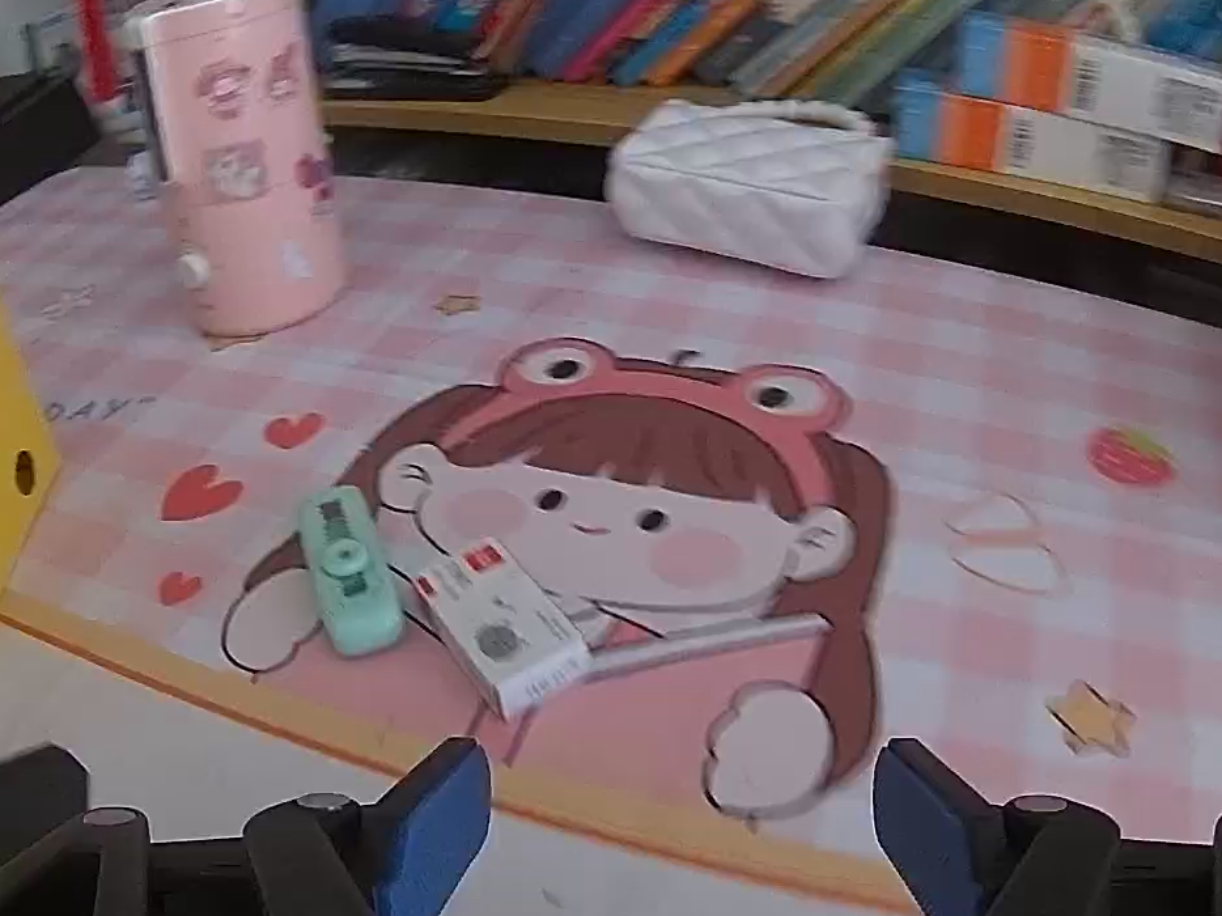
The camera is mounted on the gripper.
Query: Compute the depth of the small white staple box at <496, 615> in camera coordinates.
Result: Roughly 282 millimetres from the viewpoint.
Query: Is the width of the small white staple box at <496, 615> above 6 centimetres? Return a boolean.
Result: false
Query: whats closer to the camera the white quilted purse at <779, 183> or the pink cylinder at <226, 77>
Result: Closer: the pink cylinder
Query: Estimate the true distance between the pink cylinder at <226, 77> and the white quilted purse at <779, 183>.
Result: Roughly 253 millimetres in a straight line.
